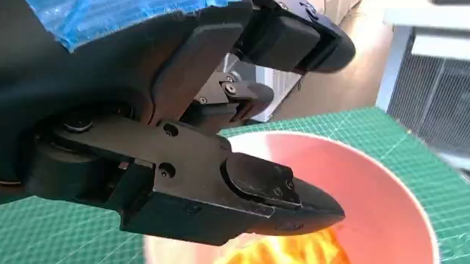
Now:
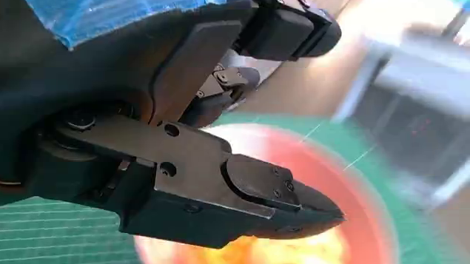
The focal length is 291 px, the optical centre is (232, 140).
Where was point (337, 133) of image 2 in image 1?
[366, 126]
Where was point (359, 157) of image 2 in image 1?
[394, 146]
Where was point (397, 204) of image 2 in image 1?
[447, 190]
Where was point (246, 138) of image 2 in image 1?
[260, 147]
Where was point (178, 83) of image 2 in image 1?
on the gripper
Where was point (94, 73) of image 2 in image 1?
on the gripper
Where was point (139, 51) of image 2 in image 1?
on the gripper
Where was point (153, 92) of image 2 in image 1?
on the gripper
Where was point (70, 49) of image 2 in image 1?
on the gripper
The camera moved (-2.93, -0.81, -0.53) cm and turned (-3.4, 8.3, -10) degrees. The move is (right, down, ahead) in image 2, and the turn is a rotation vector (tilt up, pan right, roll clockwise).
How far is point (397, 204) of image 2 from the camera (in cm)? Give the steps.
Match in image 1: (447, 190)
Lens distortion: small
With the camera's turn undone = (447, 190) rotated by (3.4, -8.3, 10) degrees = (377, 198)
Shift in x = 377 − 397 = -20 px
Pixels from centre = 377 − 232 = 145 px
Depth = (focal length × move right − pixels from centre × move ahead) ÷ shift = (291 × (-2.93) − 145 × (-0.53)) ÷ (-20) = (-852.63 − (-76.85)) ÷ (-20) = -775.78 ÷ (-20) = 38.8 cm
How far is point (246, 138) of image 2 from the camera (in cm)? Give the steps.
Match in image 1: (260, 147)
Lens distortion: small
With the camera's turn undone = (260, 147) rotated by (3.4, -8.3, 10) degrees = (218, 131)
Shift in x = 218 − 246 = -28 px
Pixels from centre = 218 − 232 = -14 px
Depth = (focal length × move right − pixels from centre × move ahead) ÷ shift = (291 × (-2.93) − (-14) × (-0.53)) ÷ (-28) = (-852.63 − 7.42) ÷ (-28) = -860.05 ÷ (-28) = 30.7 cm
